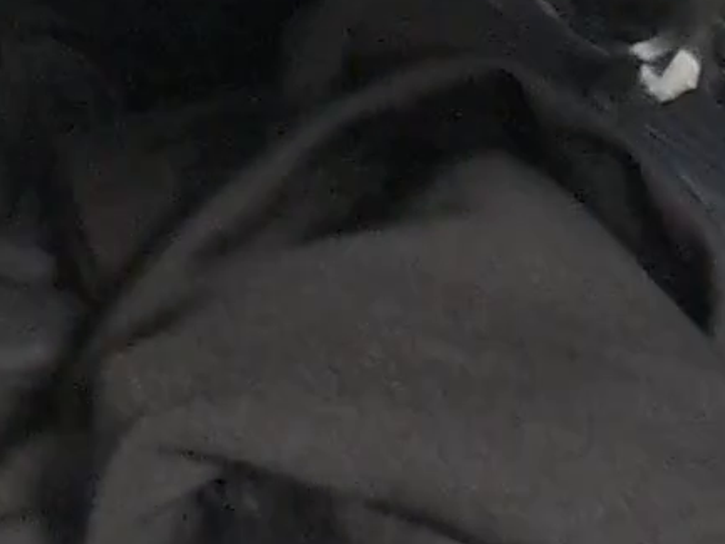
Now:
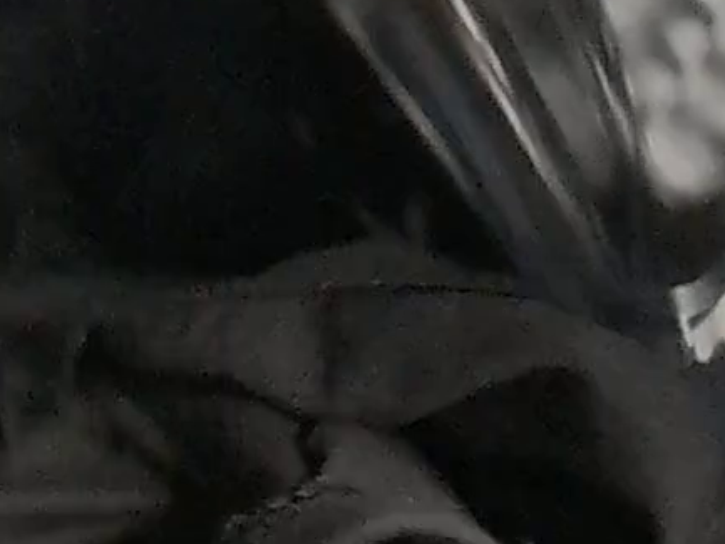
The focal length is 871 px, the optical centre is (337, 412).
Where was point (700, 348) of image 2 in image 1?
[665, 93]
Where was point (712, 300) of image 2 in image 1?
[671, 51]
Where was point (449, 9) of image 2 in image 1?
out of view
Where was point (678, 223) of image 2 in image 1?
out of view
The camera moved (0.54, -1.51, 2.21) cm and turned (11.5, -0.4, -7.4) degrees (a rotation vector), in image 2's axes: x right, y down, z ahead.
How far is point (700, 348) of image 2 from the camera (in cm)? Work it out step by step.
Match in image 1: (665, 93)
Lens distortion: too large to triangulate
Depth by eye ≈ 30.9 cm
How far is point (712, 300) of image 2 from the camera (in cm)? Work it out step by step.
Match in image 1: (671, 51)
Lens distortion: too large to triangulate
Depth by eye ≈ 30.8 cm
